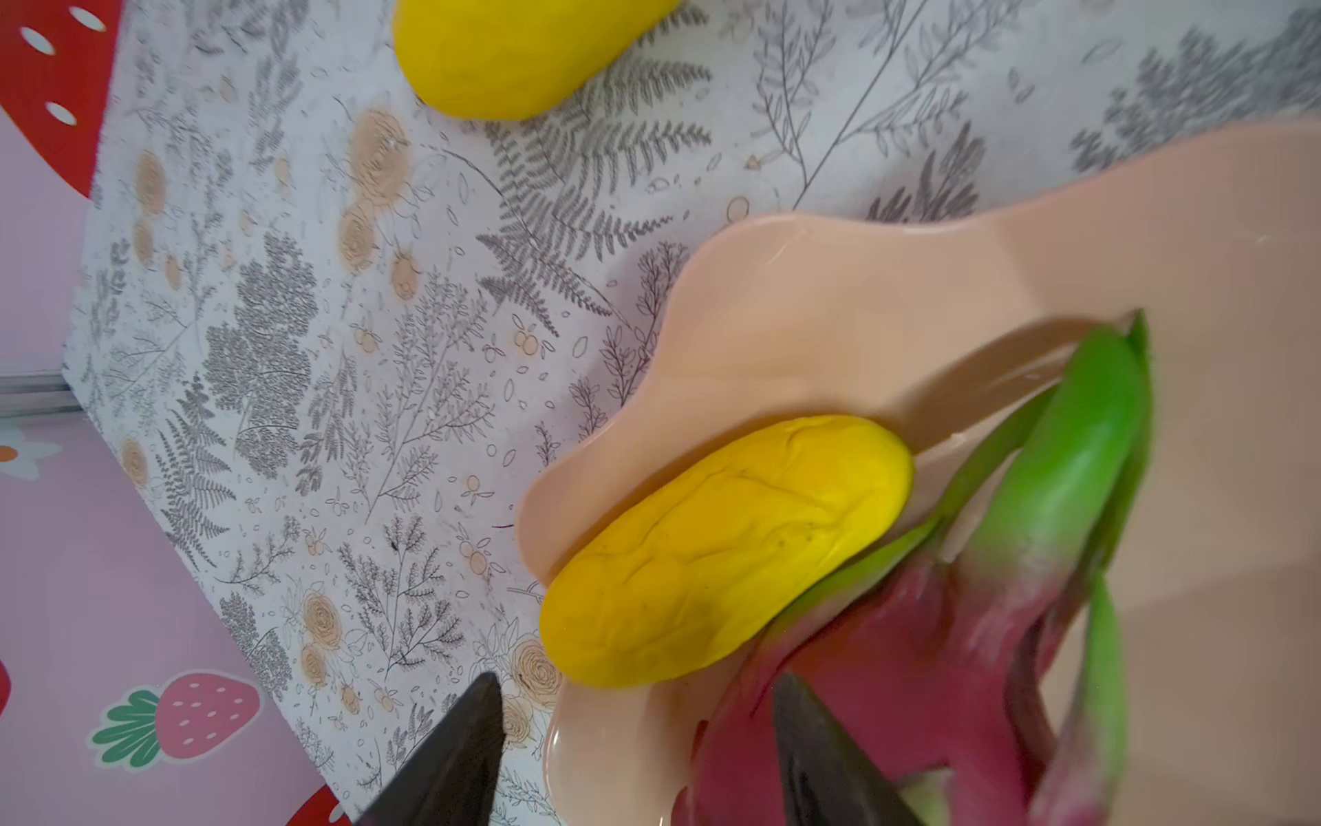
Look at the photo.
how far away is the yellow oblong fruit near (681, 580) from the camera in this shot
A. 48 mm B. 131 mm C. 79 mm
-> B
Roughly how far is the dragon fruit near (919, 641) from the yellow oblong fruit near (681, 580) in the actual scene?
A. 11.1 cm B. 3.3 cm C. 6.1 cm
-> C
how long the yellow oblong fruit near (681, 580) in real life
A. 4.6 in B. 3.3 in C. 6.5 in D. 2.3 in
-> A
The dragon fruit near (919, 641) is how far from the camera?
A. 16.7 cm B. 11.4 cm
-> B
